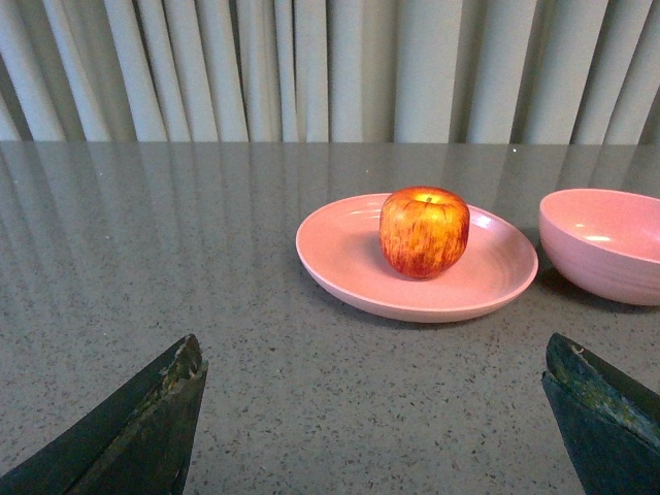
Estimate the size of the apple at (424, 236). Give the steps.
Real size ≈ 7.2 cm
Edges: (424, 187), (424, 277)
Size in pixels = 277 − 187 = 90 px
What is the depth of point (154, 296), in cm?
31.8
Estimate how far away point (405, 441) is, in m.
0.209
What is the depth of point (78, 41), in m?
0.636
